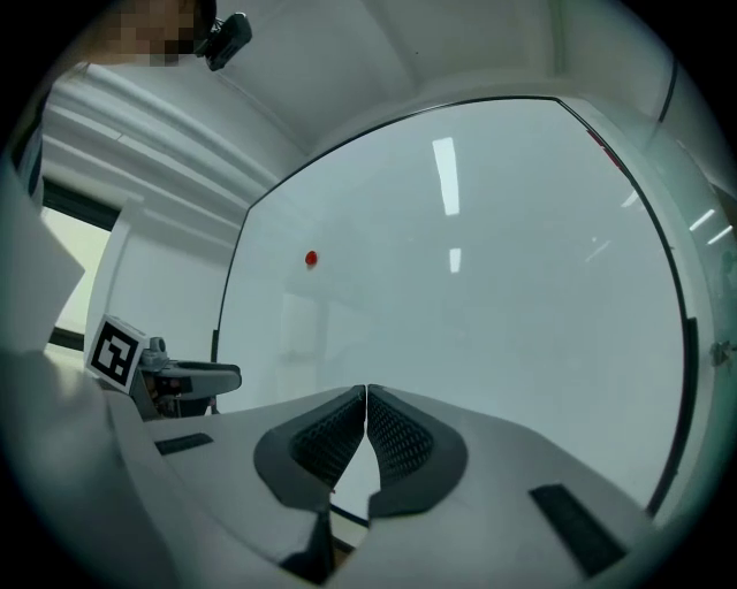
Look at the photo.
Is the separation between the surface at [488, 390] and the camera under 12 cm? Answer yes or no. no
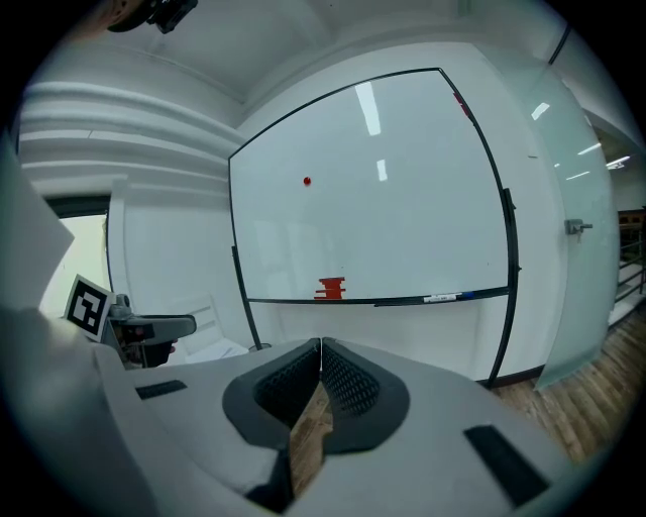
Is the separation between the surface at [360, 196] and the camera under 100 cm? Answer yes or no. yes
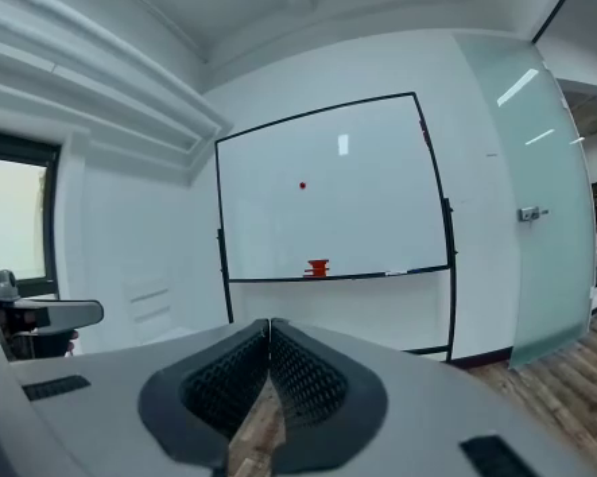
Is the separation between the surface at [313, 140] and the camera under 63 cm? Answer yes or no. no
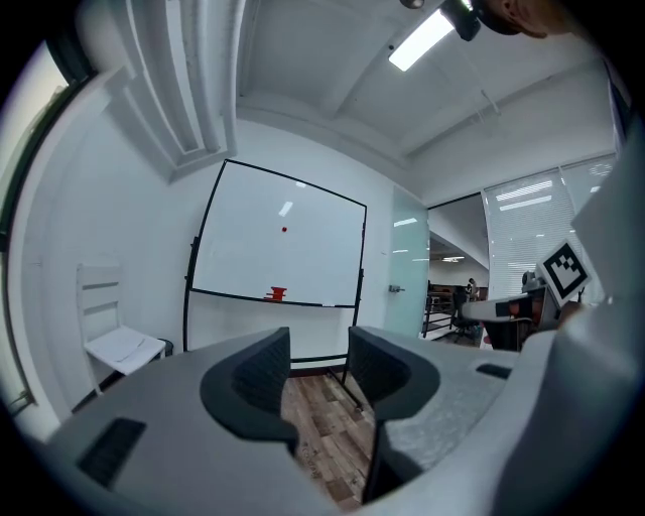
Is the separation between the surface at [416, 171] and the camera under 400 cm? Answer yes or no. yes
